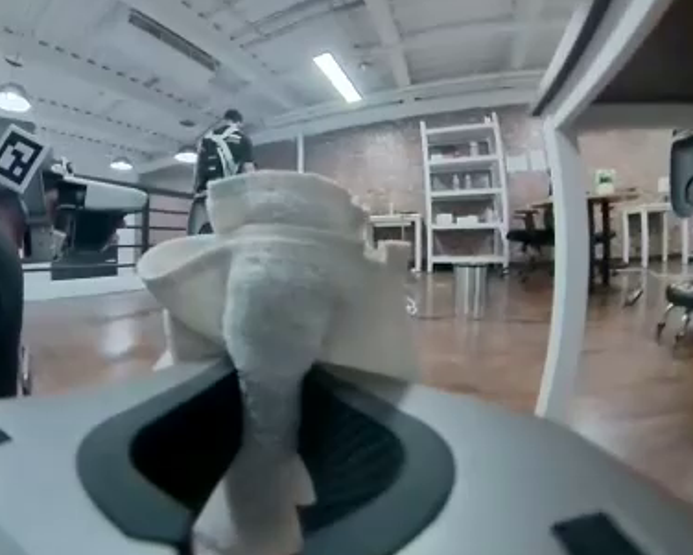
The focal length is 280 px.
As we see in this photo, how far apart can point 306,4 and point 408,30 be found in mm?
1362

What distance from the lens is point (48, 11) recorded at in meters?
0.982

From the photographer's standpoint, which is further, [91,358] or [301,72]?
[301,72]

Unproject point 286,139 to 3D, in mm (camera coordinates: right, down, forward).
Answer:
(-1063, -2607, 4757)

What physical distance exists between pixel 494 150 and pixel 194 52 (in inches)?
172.27

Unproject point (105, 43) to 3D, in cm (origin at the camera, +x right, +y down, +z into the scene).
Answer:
(-291.8, -287.4, 183.7)

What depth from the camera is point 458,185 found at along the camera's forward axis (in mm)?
3623

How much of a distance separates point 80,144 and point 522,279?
8849mm

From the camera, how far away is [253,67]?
2933mm

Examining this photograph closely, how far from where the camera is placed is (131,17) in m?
1.463

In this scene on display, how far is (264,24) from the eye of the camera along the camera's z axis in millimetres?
2309

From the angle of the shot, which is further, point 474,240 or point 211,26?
point 474,240

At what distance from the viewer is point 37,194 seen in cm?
20.8

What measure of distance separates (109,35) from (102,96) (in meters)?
2.382

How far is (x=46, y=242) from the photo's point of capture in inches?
9.22

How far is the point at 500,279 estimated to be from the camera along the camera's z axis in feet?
10.152
